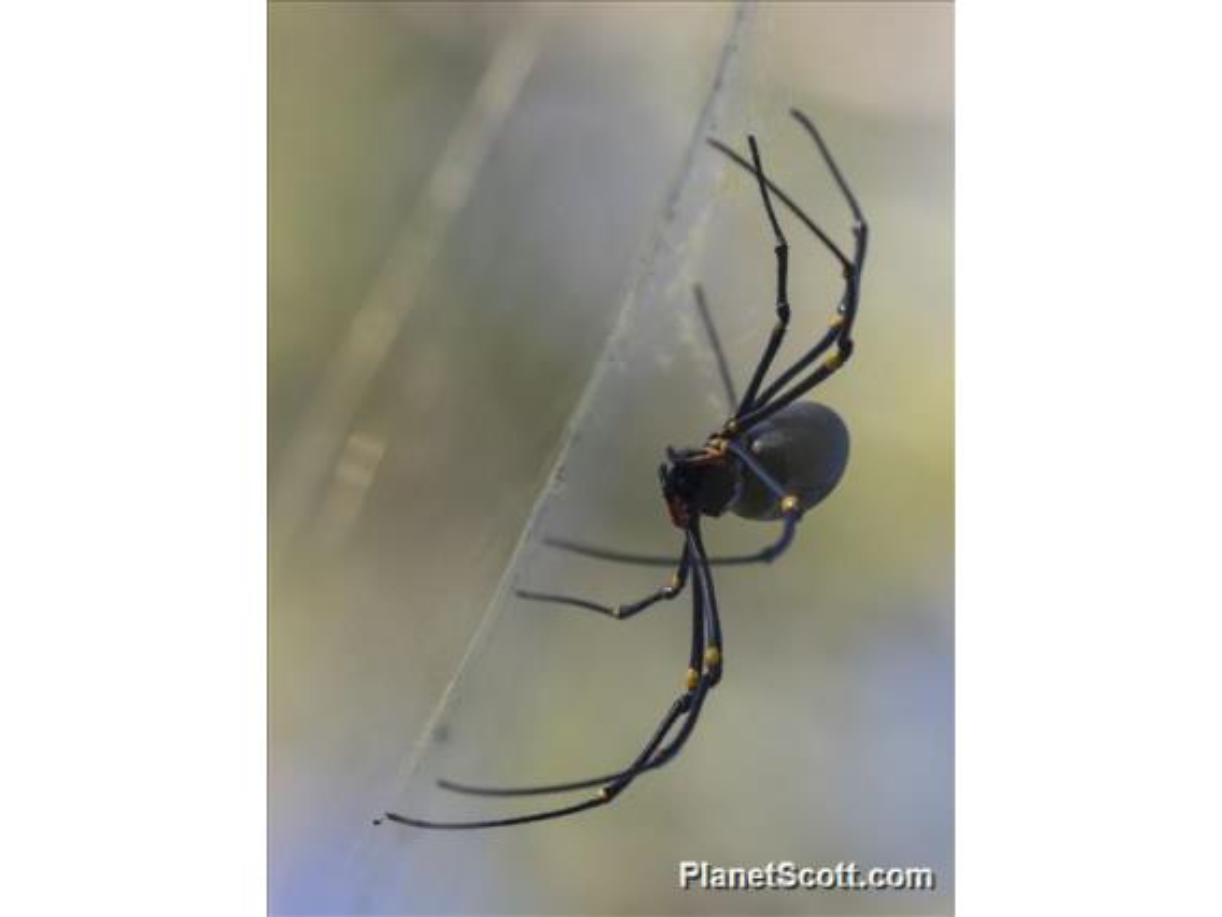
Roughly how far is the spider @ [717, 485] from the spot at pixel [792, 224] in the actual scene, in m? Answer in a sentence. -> That's roughly 0.043 m.
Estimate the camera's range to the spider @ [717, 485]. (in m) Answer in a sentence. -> The spider @ [717, 485] sits about 0.298 m away.
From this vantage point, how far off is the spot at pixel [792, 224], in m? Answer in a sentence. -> It's about 0.302 m away.
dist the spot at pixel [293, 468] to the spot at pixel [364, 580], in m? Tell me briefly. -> 0.021 m
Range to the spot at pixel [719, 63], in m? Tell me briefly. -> Estimated at 0.310 m.
